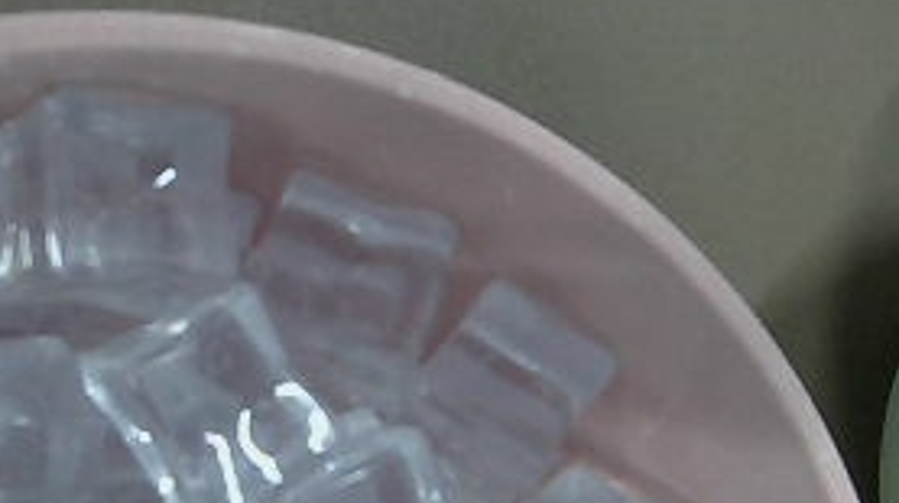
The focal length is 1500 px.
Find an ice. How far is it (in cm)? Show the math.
Pixel: (517, 374)
Opposite edges: (451, 468), (560, 315)
Apparent span = √((560 − 451)² + (468 − 315)²) = 188 px
Physical span ≈ 2.5 cm
Distance from the camera = focal length × physical span ÷ apparent span = 1500 × 2.5 ÷ 188 = 19.9 cm
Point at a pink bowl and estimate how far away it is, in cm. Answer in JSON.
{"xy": [705, 417], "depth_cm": 18.9}
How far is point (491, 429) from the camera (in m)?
0.20
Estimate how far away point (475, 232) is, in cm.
18.5
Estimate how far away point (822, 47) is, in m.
0.30
